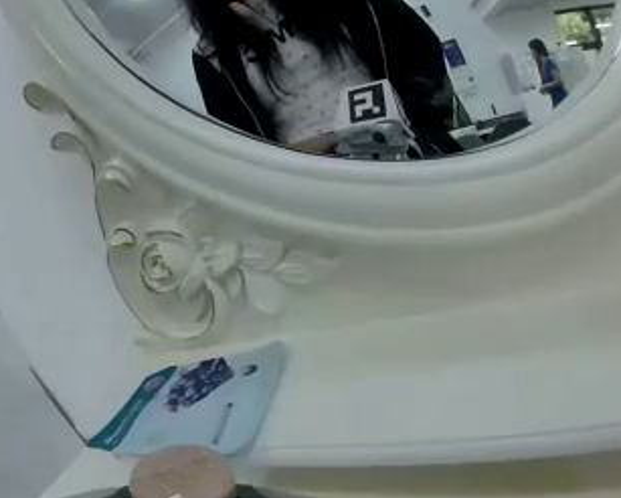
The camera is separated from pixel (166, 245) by 23.4 centimetres.
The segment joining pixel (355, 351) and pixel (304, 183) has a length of 11.7 centimetres.
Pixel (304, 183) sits 20.2 centimetres from the camera.
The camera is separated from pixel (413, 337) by 21.6 centimetres.
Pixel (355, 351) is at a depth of 21.7 centimetres.
